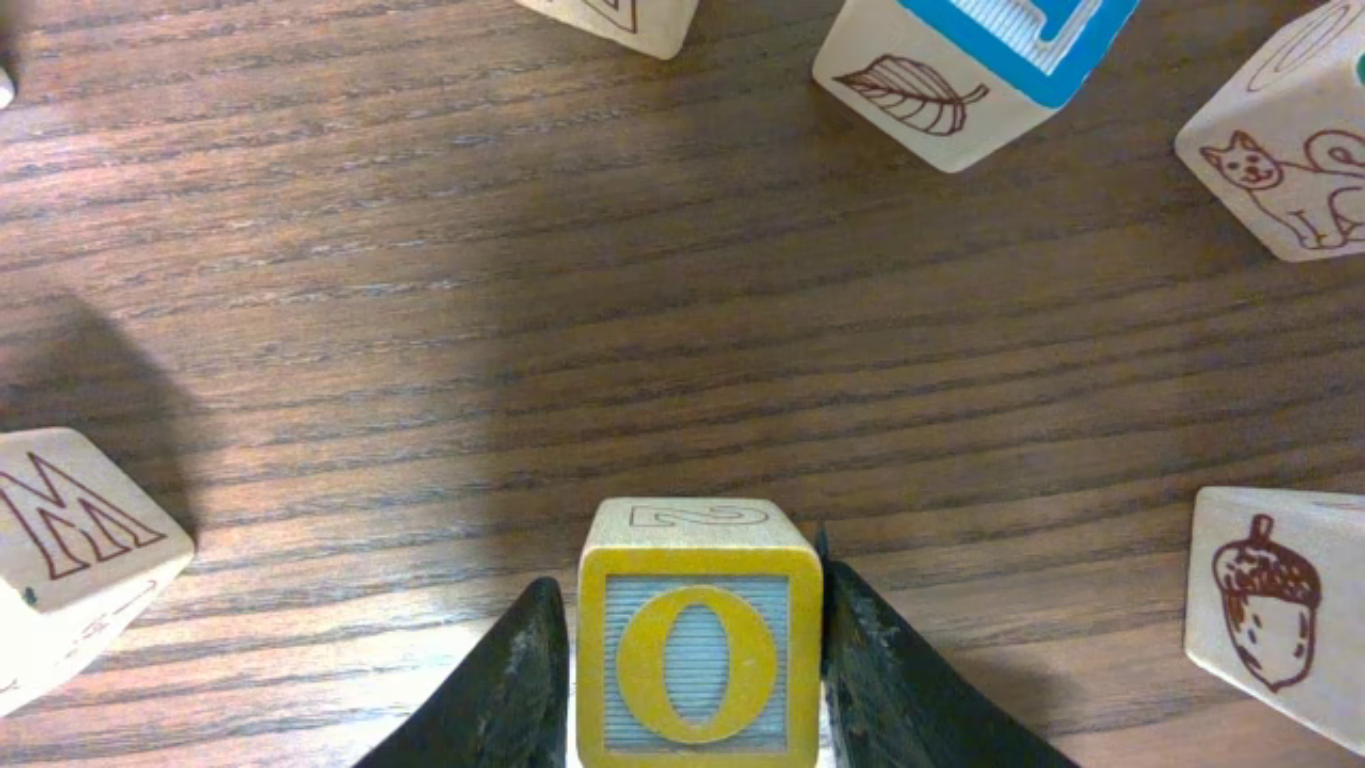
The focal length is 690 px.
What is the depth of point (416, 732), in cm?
6.0
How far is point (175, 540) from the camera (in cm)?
10.8
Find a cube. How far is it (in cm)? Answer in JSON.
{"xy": [954, 71], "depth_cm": 8.8}
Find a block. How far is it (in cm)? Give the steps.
Location: (698, 568)
Edge pixels: (579, 633), (820, 633)
Span in pixels = 820 - 579 = 241 px
Physical span: about 2.9 cm
Depth = focal length * physical span / span in pixels = 690 * 2.9 / 241 = 8.3 cm
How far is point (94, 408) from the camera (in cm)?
11.0
